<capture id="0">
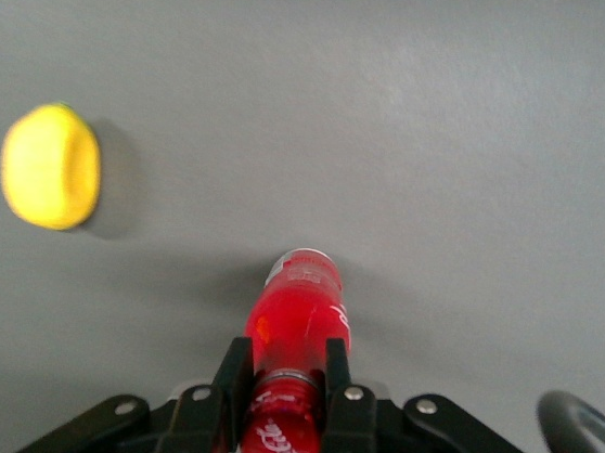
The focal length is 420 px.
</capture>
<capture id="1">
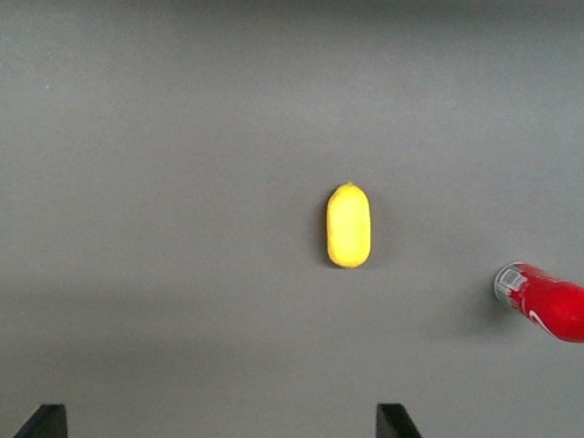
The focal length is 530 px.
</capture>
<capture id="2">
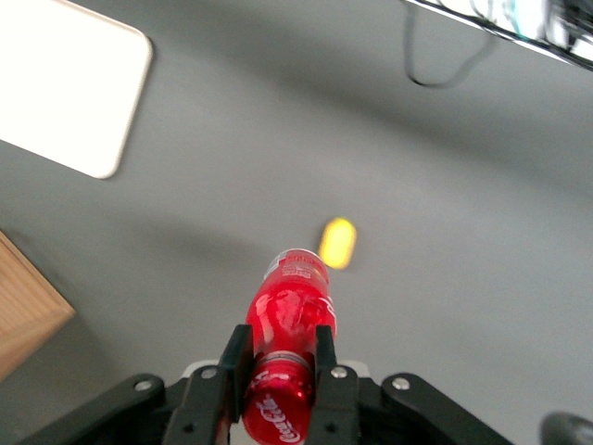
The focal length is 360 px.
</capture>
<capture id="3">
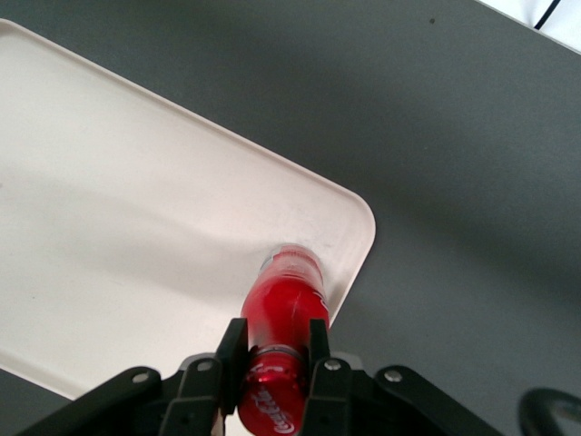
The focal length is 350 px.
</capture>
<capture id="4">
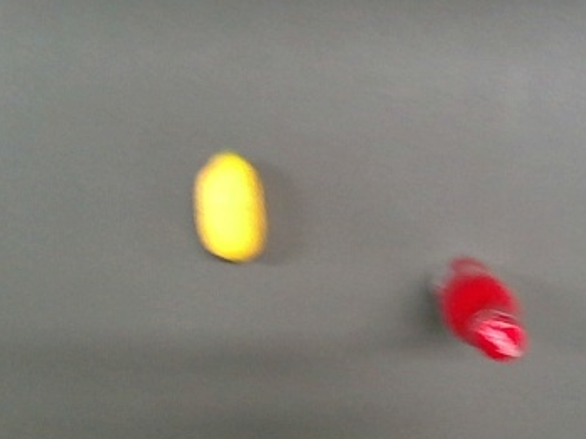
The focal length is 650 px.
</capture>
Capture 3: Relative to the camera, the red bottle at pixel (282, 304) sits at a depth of 166 mm.
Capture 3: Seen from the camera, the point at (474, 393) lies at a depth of 318 mm.
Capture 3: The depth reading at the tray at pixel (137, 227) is 297 mm.
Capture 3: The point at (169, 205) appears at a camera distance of 297 mm.
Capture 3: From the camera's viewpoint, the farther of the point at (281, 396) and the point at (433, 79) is the point at (433, 79).
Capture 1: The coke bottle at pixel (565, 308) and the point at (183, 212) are 379 mm apart.
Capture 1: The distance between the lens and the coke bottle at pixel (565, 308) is 477 mm.
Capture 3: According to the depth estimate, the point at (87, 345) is 299 mm from the camera.
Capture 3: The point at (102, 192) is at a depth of 294 mm.
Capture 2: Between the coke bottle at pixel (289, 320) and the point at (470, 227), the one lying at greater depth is the point at (470, 227).
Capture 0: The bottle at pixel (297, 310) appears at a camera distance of 172 mm.
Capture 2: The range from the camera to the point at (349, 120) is 609 mm.
